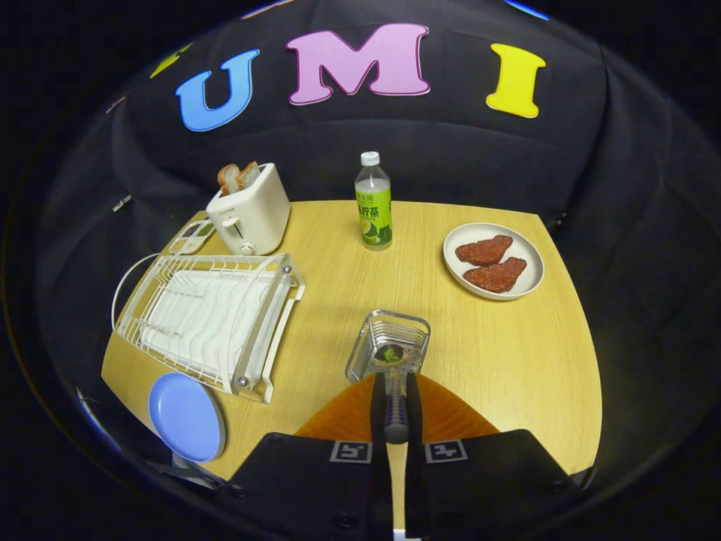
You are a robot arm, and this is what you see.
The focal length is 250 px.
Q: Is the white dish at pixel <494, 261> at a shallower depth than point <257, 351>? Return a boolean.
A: false
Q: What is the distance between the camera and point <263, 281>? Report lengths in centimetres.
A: Somewhere near 45.5 centimetres.
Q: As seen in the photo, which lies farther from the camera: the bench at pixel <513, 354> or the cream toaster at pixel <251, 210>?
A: The cream toaster, by depth.
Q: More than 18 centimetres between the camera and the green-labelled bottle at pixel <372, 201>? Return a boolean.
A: true
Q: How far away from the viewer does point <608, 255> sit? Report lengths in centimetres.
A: Around 44.5 centimetres.
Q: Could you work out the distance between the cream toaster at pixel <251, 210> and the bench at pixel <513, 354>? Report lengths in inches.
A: Best guess: 21.5 inches.
